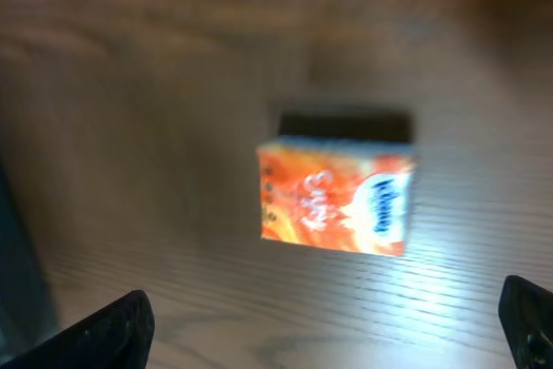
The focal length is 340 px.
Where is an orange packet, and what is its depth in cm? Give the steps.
Location: (334, 182)
Edges: (262, 190), (407, 200)
Apparent size = √((407 - 262)² + (200 - 190)²) = 145 px
Actual size ≈ 7.1 cm
Depth = focal length · actual size / apparent size = 340 · 7.1 / 145 = 16.6 cm
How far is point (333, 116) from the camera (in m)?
0.18
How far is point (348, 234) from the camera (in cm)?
17.1
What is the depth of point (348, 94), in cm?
17.3
